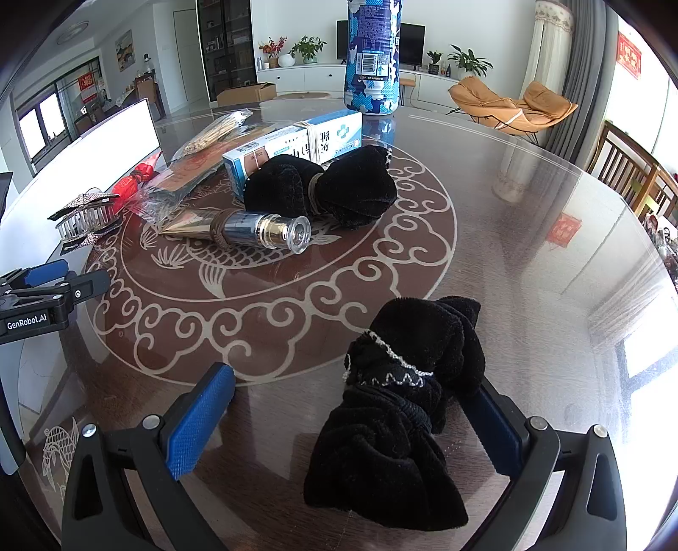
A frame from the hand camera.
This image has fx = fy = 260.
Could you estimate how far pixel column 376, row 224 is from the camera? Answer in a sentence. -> Looking through the camera, pixel column 376, row 224 is about 176 mm away.
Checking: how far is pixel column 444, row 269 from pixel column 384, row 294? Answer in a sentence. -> In the real scene, pixel column 444, row 269 and pixel column 384, row 294 are separated by 44 mm, point to point.
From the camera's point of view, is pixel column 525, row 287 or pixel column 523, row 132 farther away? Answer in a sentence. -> Out of pixel column 523, row 132 and pixel column 525, row 287, the one further from the camera is pixel column 523, row 132.
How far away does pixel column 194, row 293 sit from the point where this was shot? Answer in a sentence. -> The range from the camera to pixel column 194, row 293 is 140 mm.
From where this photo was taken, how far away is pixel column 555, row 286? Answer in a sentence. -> The estimated depth of pixel column 555, row 286 from the camera is 146 mm.
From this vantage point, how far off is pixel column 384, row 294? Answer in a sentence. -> Measured from the camera, pixel column 384, row 294 is 141 mm away.
